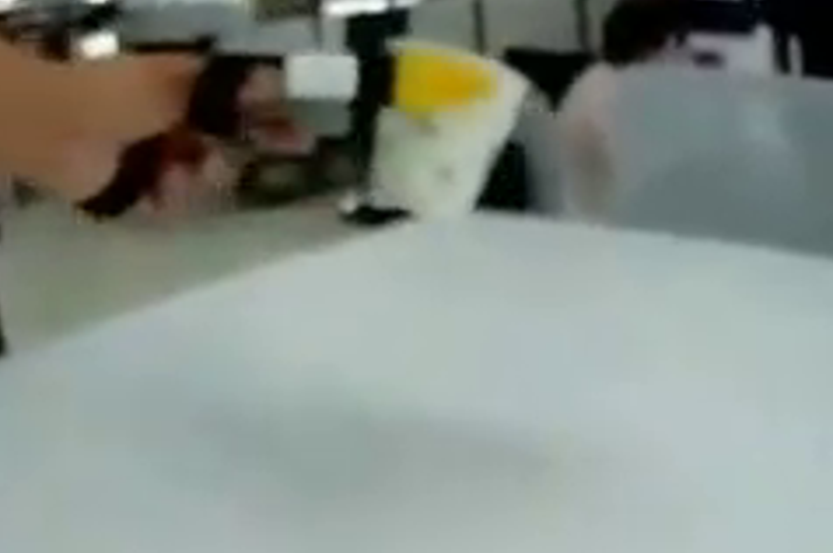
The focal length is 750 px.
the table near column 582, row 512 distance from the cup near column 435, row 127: 22.7 centimetres.
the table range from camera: 40.0 centimetres.
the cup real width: 6.4 centimetres.
